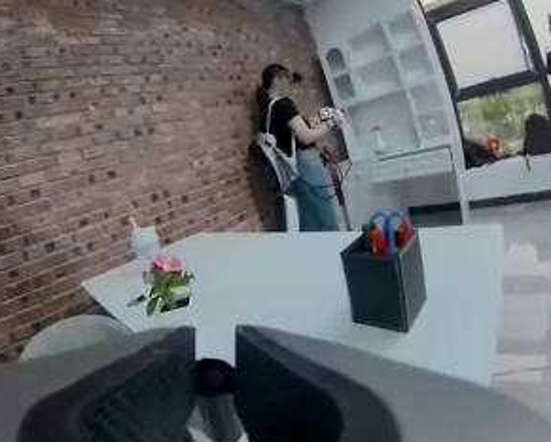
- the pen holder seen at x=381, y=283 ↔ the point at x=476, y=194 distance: 2.78 m.
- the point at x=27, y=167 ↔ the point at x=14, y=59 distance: 0.51 m.
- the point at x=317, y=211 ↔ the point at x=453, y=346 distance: 1.54 m.
